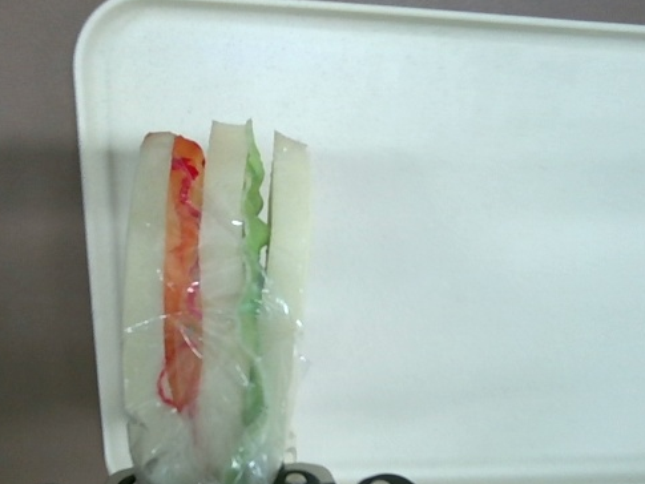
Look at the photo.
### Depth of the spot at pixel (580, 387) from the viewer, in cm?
It's 32.0cm away.

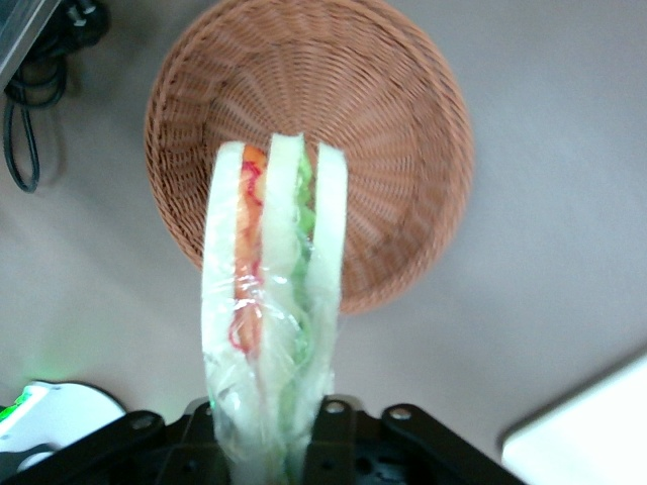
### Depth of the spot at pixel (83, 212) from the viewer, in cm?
It's 46.1cm away.

